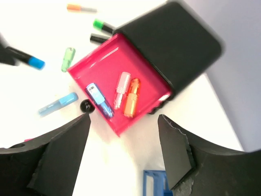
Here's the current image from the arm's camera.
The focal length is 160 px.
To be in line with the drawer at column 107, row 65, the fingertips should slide 51 mm to the left.
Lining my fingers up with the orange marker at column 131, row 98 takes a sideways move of 7 mm to the right.
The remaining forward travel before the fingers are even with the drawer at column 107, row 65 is 219 mm.
